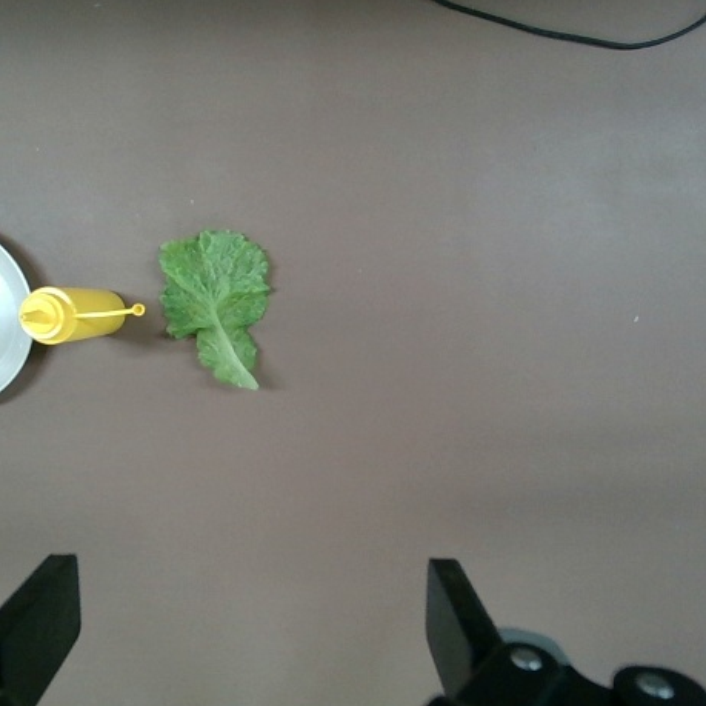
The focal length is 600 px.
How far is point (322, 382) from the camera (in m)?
0.637
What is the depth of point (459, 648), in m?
0.118
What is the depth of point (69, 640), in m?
0.144
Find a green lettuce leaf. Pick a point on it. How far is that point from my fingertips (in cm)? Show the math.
Where the fingertips would meet: at (258, 573), depth: about 16.4 cm
Green lettuce leaf: at (217, 291), depth: about 61.0 cm
Ahead = object depth - fingertip depth = 61.0 - 16.4 = 44.6 cm
Right of the fingertips: about -7.1 cm
Down from the fingertips: about -12.6 cm
Distance = sqrt(ahead^2 + right^2 + down^2) = sqrt(44.6^2 + (-7.1)^2 + (-12.6)^2) = 46.9 cm
